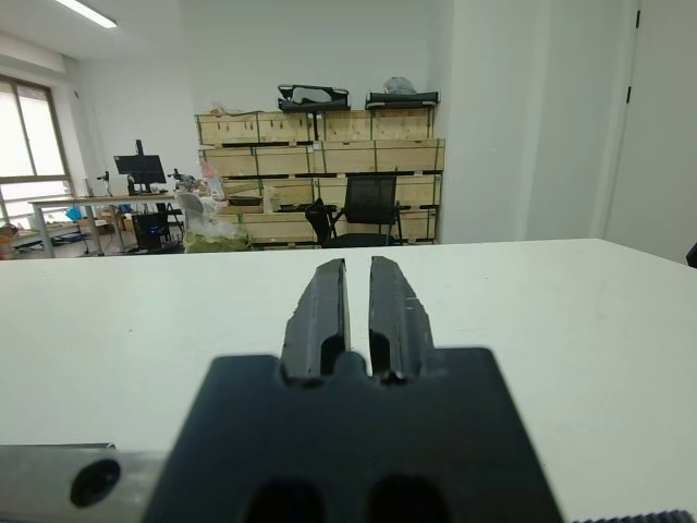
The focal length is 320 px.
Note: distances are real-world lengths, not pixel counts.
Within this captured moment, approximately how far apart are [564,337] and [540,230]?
255.9cm

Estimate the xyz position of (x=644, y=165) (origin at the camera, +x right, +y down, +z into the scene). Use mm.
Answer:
(1868, -754, 2089)

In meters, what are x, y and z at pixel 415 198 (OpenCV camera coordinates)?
(0.464, -0.677, 2.699)

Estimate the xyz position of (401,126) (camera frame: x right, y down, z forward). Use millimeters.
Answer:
(351, -1298, 2744)

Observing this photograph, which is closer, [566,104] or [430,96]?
[566,104]

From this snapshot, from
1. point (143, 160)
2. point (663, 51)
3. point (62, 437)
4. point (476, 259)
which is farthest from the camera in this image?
point (143, 160)

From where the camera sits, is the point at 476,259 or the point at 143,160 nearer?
the point at 476,259

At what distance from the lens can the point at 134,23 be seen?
3314mm

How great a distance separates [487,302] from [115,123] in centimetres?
506.3

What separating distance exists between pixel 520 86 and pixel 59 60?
205.22 inches

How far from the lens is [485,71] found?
7.428ft

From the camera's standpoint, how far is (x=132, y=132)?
388.0 cm

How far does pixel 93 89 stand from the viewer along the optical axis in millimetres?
3821

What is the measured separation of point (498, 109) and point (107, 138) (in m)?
4.444

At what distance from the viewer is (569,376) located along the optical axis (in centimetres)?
23.9

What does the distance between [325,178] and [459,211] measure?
1139 mm

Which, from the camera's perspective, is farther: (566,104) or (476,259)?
(566,104)

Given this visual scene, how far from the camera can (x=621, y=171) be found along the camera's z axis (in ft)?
7.487

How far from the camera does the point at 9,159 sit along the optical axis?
3597mm

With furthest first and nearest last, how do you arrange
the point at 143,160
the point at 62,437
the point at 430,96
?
the point at 143,160 > the point at 430,96 > the point at 62,437

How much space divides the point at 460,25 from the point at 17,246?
14.241 feet

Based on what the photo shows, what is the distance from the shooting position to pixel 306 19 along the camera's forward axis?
2.677 m

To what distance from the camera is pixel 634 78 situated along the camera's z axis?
2.123m
